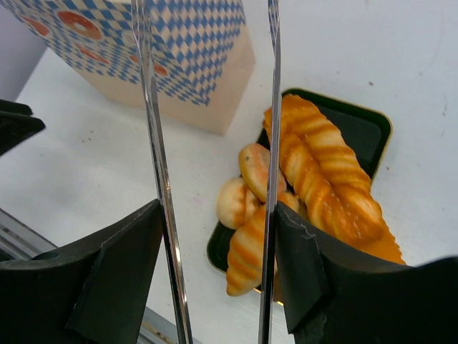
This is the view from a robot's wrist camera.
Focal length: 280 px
Query: Which edge of the image, right or left, should be trimmed inward to remove the orange fake bread at 237,203 while keeping the brown croissant at 318,164?
Result: left
Query: Pushing the orange fake bread at 237,203 in a straight line until it touches the brown croissant at 318,164: which way does the orange fake bread at 237,203 travel in the camera's view, left or right?
Result: right
